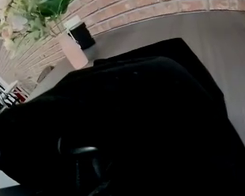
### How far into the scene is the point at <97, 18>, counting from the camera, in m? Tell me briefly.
Relative to the camera, the point at <97, 18> sits at a depth of 0.604 m.

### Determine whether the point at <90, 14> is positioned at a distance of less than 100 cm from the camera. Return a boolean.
true

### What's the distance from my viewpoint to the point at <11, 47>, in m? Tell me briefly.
In this image, the depth of the point at <11, 47> is roughly 0.246 m.

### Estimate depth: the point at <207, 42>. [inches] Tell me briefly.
From where the picture was taken, the point at <207, 42> is about 9.6 in away.

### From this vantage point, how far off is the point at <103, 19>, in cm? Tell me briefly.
The camera is separated from the point at <103, 19> by 59.8 cm.

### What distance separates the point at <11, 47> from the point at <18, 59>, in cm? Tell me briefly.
The distance of the point at <11, 47> from the point at <18, 59> is about 165.8 cm.

